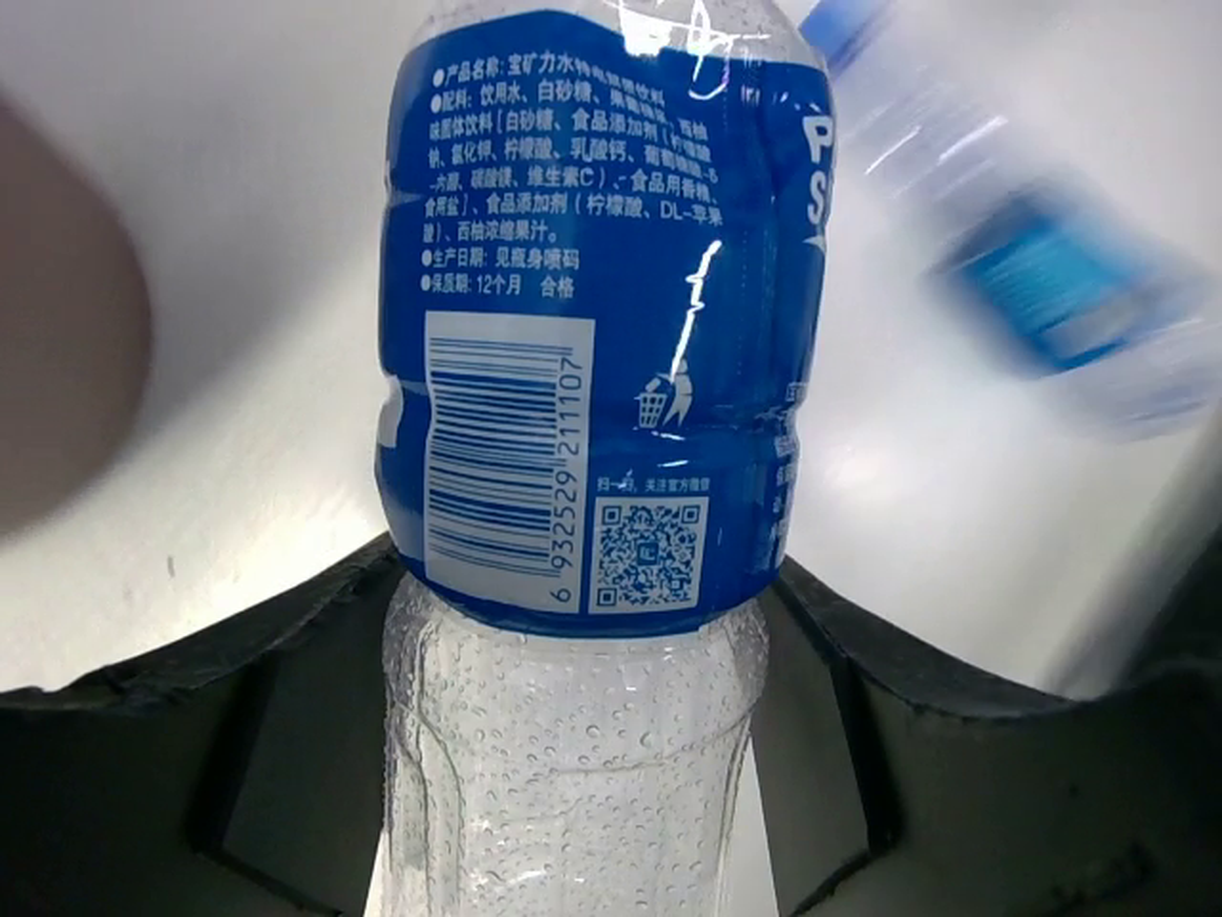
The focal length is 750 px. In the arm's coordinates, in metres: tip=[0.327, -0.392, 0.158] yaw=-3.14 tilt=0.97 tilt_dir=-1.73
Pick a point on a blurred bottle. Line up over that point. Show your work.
Blurred bottle: pixel (1032, 249)
Spot straight below the gripper: (580, 549)
Gap right in the image ≈ 0.186 m
Gap up in the image ≈ 0.109 m
Image right, in the arm's axes = (cos(yaw), sin(yaw)) = (cos(-3.14), sin(-3.14)) = (-1.000, -0.002)
Image up, in the arm's axes = (-sin(yaw), cos(yaw)) = (0.002, -1.000)
Move = gap right × image right + gap up × image up = 0.186 × (-1.000, -0.002) + 0.109 × (0.002, -1.000) = (-0.186, -0.109) m
New position = tip + move = (0.327, -0.392) + (-0.186, -0.109) = (0.141, -0.501) m
Distance to move = √((-0.186)² + (-0.109)²) = 0.216 m
Already lined up (within 0.02 m)? 0.216 ≥ 0.02, so no
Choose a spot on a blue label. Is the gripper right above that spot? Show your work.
Blue label: pixel (602, 325)
Spot straight below the gripper: (580, 549)
Gap right in the image ≈ -0.009 m, after correcting for the viewing angle (in raw pixels, the point is right of the landing spot)
Gap up in the image ≈ 0.029 m
Image right, in the arm's axes = (cos(yaw), sin(yaw)) = (cos(-3.14), sin(-3.14)) = (-1.000, -0.002)
Image up, in the arm's axes = (-sin(yaw), cos(yaw)) = (0.002, -1.000)
Move = gap right × image right + gap up × image up = -0.009 × (-1.000, -0.002) + 0.029 × (0.002, -1.000) = (0.009, -0.029) m
New position = tip + move = (0.327, -0.392) + (0.009, -0.029) = (0.336, -0.421) m
Distance to move = √(0.009² + (-0.029)²) = 0.030 m
Lined up (within 0.02 m)? 0.030 ≥ 0.02, so no
